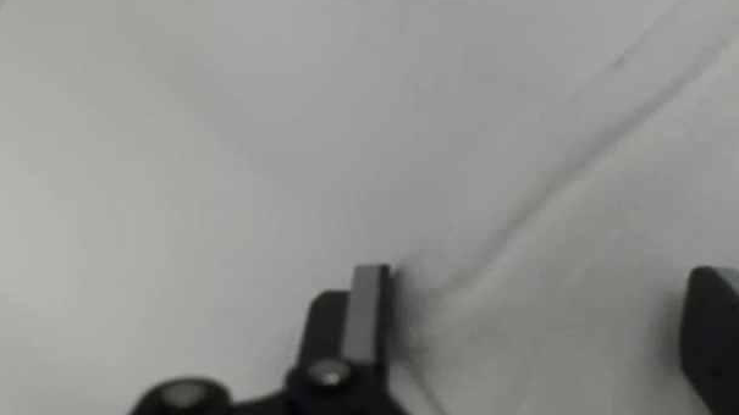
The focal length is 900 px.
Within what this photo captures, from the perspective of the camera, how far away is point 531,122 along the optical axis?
0.561ft

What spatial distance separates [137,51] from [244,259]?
0.147ft

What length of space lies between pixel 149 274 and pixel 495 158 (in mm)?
68

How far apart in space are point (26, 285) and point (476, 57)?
0.309ft

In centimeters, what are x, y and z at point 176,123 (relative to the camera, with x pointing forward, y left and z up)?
(17.0, 3.7, 1.6)

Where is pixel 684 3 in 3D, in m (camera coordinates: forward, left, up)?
(0.173, -0.060, 0.039)

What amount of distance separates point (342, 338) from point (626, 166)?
67 millimetres

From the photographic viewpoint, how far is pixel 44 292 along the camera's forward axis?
164 millimetres

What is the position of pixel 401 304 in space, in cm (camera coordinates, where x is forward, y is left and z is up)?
(16.8, -0.6, -1.8)

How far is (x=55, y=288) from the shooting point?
16.4 cm

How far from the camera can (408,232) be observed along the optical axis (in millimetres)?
169

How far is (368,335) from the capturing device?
0.451 ft

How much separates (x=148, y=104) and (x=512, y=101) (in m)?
0.07

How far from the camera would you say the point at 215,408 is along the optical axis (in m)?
0.11

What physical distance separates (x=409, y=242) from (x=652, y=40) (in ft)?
0.20

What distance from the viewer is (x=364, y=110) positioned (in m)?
0.17

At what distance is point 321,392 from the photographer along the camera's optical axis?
11.9 centimetres

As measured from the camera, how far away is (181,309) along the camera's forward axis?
0.17m
